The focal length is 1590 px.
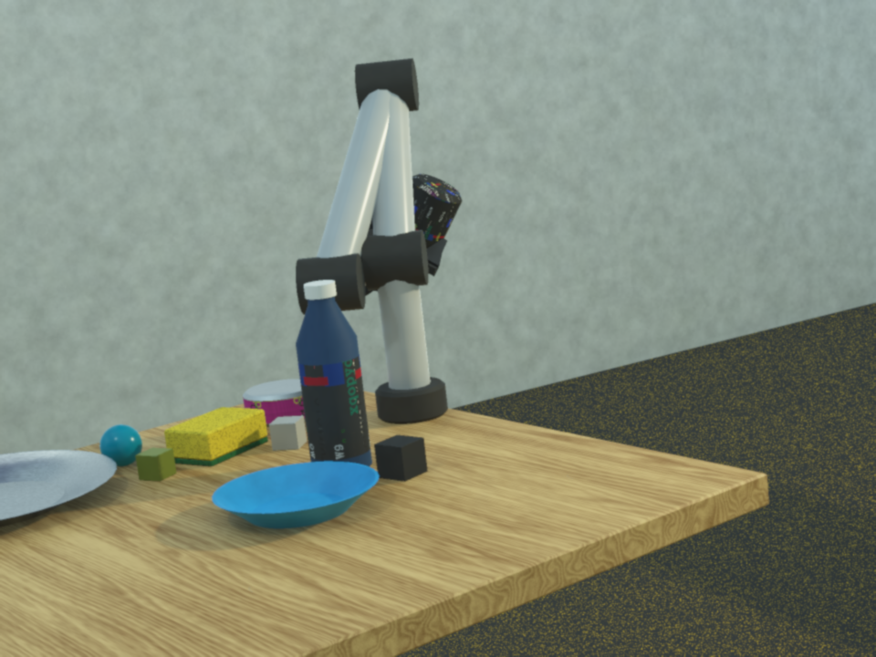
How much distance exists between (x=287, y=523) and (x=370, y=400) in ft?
1.501

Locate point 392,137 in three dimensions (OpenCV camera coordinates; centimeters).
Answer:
(-4.9, -20.8, 172.5)

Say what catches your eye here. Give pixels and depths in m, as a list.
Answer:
- ball [121, 444]: 1.629 m

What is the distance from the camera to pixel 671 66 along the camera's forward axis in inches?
201.89

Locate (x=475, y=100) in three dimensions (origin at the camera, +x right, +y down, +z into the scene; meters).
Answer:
(0.114, -0.686, 4.777)

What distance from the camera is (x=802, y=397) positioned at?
4539mm

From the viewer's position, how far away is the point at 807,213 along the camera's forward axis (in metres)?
5.494

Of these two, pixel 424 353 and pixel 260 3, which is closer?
pixel 424 353

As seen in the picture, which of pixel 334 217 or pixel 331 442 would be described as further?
pixel 334 217

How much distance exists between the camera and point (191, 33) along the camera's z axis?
430.4 cm

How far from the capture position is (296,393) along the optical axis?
68.66 inches

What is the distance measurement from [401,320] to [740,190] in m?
3.824

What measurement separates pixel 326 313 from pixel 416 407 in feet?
0.707

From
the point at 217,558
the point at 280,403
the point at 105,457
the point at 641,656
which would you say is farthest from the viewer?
the point at 641,656

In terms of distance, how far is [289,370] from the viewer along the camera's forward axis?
4.569 metres

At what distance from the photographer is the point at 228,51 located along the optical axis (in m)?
4.364

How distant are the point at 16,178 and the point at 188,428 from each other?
266.3 centimetres

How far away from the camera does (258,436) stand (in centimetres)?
167.2
